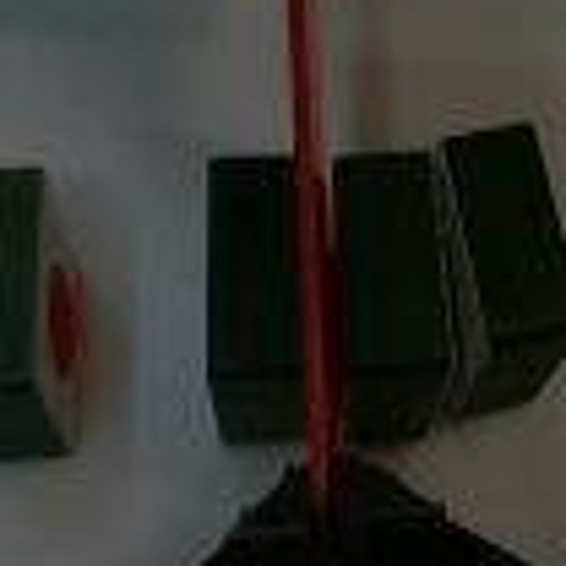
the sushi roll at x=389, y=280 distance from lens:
16 centimetres
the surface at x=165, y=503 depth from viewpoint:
18 centimetres
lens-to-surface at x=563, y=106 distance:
22 centimetres
